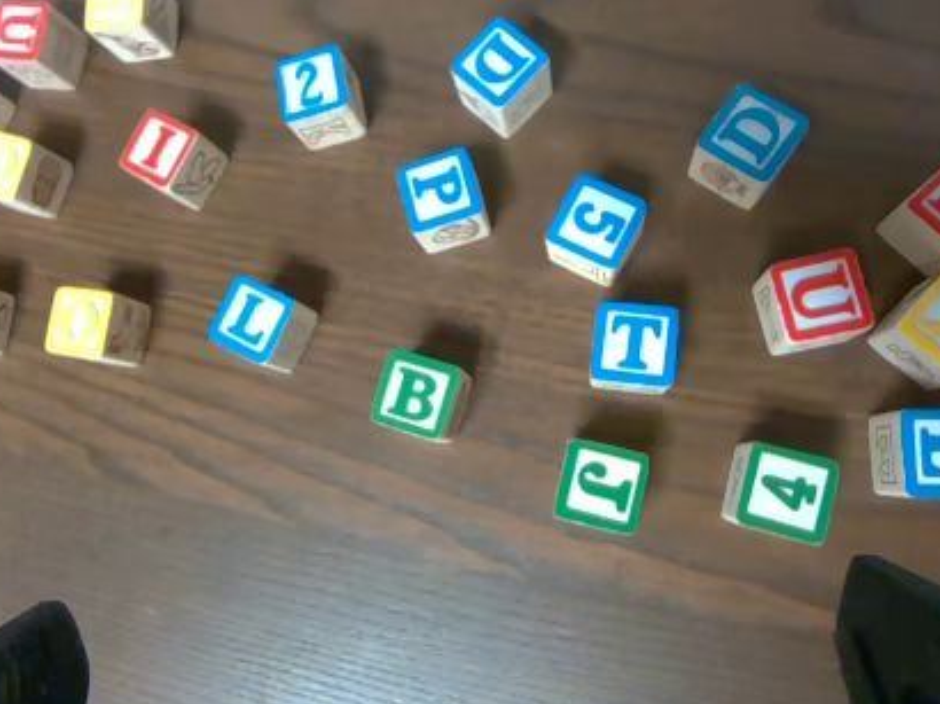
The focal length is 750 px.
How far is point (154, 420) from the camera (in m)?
0.345
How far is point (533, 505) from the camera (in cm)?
30.6
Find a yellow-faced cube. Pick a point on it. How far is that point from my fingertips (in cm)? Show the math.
Where the fingertips would meet: pixel (433, 643), depth ≈ 9.5 cm
Yellow-faced cube: pixel (99, 319), depth ≈ 32.2 cm
Ahead = object depth - fingertip depth = 32.2 - 9.5 = 22.7 cm
Right of the fingertips ≈ -14.5 cm
Down from the fingertips ≈ -5.7 cm
Straight-line distance = sqrt(ahead^2 + right^2 + down^2) = sqrt(22.7^2 + (-14.5)^2 + (-5.7)^2) = 27.5 cm
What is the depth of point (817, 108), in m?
0.304
